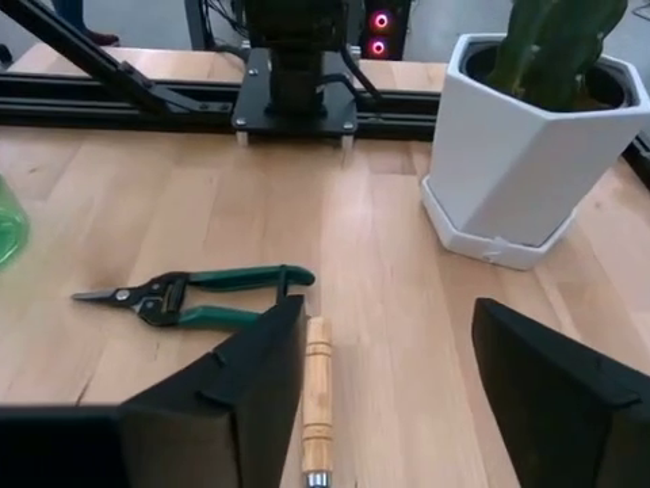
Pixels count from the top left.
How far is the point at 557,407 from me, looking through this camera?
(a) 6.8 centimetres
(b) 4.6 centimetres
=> (a)
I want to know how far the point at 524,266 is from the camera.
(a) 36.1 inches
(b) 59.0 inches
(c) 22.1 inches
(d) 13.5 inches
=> (d)
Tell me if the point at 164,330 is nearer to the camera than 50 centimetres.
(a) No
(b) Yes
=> (b)
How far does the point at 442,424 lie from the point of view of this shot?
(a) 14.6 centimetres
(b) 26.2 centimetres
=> (b)
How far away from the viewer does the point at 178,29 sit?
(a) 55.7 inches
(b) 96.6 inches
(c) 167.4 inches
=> (b)
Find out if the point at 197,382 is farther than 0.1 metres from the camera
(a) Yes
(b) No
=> (b)
